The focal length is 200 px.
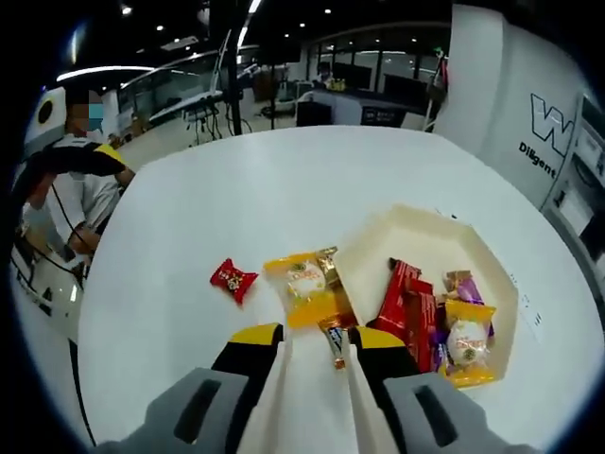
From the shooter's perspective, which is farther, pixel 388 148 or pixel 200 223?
pixel 388 148

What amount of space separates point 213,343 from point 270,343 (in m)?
0.094

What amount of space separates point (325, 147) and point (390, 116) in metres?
1.953

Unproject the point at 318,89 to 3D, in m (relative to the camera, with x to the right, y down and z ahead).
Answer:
(0.055, -2.024, 2.209)

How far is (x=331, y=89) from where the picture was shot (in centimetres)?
203.1

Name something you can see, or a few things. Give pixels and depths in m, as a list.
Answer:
- cream tray (416, 227): 0.223 m

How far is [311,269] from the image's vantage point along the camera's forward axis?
17.3 cm

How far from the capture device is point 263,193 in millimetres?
284

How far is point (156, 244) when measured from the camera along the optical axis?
0.203 m

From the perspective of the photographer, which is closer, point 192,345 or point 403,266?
point 192,345

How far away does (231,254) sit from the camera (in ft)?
0.661

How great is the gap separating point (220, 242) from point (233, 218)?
0.135 feet

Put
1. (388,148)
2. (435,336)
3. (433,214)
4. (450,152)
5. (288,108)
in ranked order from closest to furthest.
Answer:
(435,336)
(433,214)
(388,148)
(450,152)
(288,108)

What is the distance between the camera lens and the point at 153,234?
0.215 meters

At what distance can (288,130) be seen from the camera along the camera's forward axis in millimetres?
524

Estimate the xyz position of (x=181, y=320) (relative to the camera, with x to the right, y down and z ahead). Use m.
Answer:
(-0.122, 0.077, 0.144)

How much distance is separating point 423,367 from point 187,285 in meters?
0.221

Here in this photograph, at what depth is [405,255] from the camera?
0.204m
